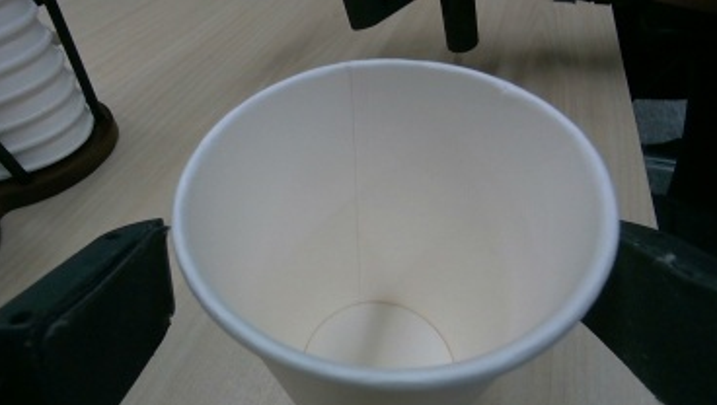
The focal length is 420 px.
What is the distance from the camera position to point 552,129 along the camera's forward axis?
90 millimetres

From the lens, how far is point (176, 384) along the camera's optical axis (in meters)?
0.162

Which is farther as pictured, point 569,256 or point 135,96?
point 135,96

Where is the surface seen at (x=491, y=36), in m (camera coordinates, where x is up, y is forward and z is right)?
(0.148, 0.377, 0.118)

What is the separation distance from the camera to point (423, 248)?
143mm

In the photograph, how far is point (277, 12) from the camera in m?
0.425

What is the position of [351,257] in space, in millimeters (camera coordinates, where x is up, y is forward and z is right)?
(-20, 151, -3)

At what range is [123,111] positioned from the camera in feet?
0.989

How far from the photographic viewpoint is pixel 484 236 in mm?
118

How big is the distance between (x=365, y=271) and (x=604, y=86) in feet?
0.852

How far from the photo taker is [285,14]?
422mm

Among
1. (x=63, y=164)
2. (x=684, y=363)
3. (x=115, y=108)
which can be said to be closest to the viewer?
(x=684, y=363)

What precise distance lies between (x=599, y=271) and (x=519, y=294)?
3.7cm

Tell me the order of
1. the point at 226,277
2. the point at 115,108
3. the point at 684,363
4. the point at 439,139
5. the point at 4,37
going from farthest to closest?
the point at 115,108 → the point at 4,37 → the point at 439,139 → the point at 226,277 → the point at 684,363

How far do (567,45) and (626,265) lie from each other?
346 mm

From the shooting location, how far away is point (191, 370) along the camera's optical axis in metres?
0.166

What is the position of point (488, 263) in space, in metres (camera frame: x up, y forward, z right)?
(-0.017, 0.121, 0.037)

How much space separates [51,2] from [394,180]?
0.231 meters

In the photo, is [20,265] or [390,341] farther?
[20,265]

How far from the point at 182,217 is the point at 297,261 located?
5.5 centimetres

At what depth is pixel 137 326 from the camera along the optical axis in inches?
2.79

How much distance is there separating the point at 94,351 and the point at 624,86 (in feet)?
1.180

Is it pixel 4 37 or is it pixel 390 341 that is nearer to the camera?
pixel 390 341
